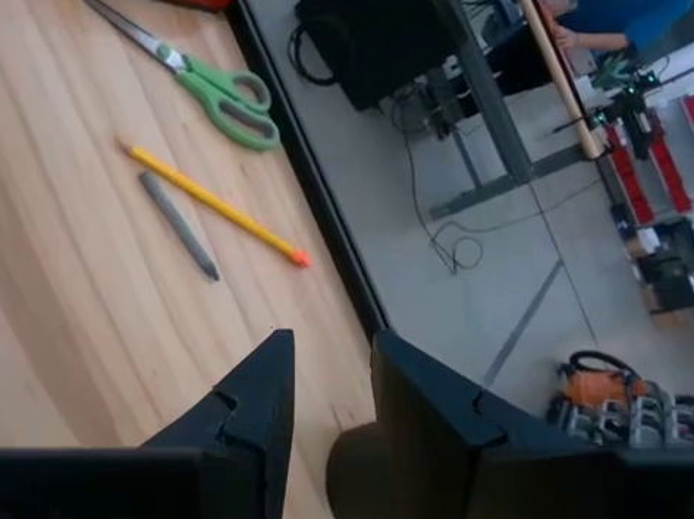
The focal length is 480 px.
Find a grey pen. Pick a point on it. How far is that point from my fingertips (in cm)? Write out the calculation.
Where the fingertips would meet: at (339, 348), depth ≈ 10.9 cm
Grey pen: at (147, 178), depth ≈ 31.7 cm
Ahead = object depth - fingertip depth = 31.7 - 10.9 = 20.8 cm
Right of the fingertips ≈ -10.7 cm
Down from the fingertips ≈ -7.8 cm
Straight-line distance = sqrt(ahead^2 + right^2 + down^2) = sqrt(20.8^2 + (-10.7)^2 + (-7.8)^2) = 24.7 cm
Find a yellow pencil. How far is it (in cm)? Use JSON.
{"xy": [176, 178], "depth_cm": 33.4}
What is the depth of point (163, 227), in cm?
31.9
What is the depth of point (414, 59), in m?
2.11
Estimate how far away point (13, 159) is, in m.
0.26
